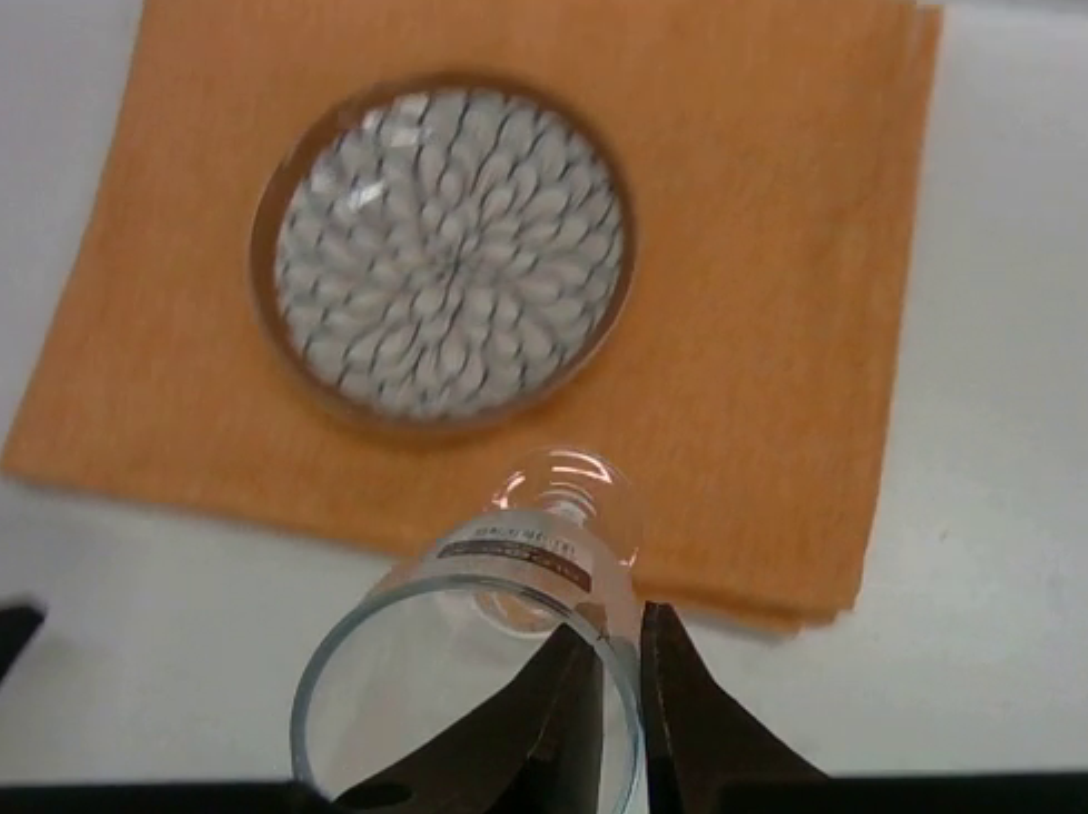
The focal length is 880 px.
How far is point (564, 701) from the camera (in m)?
0.099
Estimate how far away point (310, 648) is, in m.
0.456
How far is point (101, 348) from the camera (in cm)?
47.1
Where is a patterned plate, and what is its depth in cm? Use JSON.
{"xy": [439, 252], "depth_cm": 47.9}
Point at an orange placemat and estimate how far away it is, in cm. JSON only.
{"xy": [762, 107], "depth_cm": 49.2}
